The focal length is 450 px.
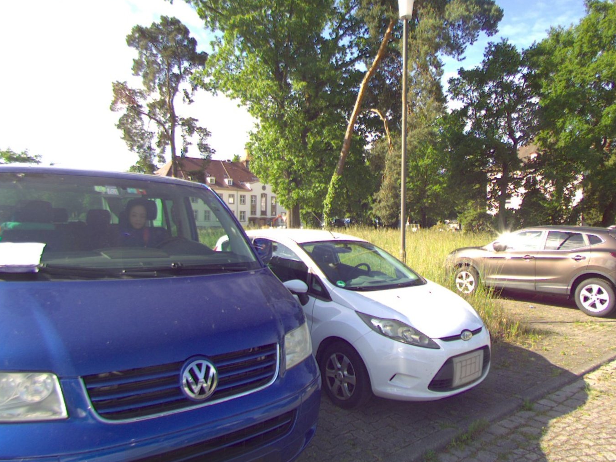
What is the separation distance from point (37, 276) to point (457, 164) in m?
39.7

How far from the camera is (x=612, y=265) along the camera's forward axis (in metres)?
7.68

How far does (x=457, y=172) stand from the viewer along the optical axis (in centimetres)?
3919

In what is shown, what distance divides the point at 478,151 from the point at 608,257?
33.2 m

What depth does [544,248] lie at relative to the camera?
340 inches

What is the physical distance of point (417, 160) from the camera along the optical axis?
61.6 metres

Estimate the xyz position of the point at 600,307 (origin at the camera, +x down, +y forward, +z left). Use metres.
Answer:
(1.32, 7.85, -5.27)

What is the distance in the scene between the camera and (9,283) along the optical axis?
7.03 ft

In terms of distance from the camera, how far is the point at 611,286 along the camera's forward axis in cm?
773

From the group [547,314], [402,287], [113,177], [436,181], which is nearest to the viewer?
[113,177]

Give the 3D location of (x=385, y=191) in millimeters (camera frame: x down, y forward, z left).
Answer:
(-2582, 30697, -5377)

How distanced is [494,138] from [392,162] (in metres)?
9.67

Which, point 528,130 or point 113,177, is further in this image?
point 528,130

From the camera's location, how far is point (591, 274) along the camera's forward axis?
26.7 ft

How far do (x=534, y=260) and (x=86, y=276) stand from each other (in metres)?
8.56

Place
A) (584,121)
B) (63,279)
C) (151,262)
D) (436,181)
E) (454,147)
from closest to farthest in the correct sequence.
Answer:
(63,279), (151,262), (454,147), (584,121), (436,181)

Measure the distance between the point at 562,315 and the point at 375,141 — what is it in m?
25.6

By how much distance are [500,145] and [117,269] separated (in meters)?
36.3

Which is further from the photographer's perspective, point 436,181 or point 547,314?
point 436,181

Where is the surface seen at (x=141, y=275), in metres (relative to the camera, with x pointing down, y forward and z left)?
(0.23, 2.47, 0.89)

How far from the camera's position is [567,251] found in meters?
8.28

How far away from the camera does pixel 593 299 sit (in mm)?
7925

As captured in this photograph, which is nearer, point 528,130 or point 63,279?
point 63,279
